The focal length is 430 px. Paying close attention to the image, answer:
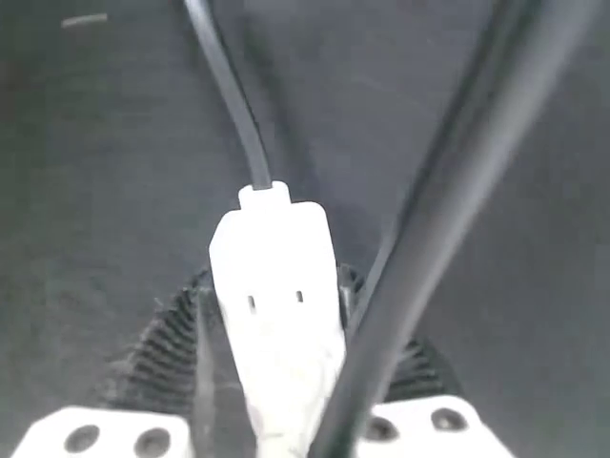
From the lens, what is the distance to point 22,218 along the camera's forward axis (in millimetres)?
132

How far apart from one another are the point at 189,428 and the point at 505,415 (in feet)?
0.486

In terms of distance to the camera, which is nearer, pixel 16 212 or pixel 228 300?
pixel 228 300

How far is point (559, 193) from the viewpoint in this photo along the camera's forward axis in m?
0.131

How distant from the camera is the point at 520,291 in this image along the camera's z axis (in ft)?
0.485

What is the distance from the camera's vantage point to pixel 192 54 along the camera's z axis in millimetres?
111

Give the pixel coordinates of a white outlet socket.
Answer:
(274, 272)

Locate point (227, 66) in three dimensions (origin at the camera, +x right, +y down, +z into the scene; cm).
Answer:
(-1.8, -3.9, 10.9)

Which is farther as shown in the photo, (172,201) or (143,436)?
(172,201)

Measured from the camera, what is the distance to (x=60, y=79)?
0.114 m

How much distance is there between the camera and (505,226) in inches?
5.36

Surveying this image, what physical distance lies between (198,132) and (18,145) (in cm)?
5.1

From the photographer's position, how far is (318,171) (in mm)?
126

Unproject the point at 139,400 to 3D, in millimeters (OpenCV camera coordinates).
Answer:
(-29, 33, 79)

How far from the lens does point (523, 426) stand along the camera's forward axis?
178 millimetres

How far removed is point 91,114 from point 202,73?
3.3cm

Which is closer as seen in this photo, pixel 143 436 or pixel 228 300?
pixel 143 436

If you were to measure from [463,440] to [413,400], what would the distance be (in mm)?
11
